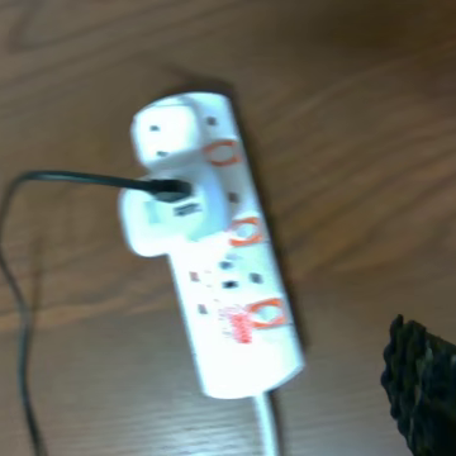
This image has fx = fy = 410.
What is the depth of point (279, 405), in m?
0.280
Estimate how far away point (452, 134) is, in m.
0.252
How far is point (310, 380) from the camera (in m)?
0.273
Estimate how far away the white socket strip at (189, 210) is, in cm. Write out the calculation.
Real size ~ 20.7 cm
Edges: (158, 101), (244, 396)
Apparent size = sqrt((244 - 158)**2 + (396 - 101)**2) = 307 px
Depth = focal length * real size / apparent size = 410 * 20.7 / 307 = 27.6 cm
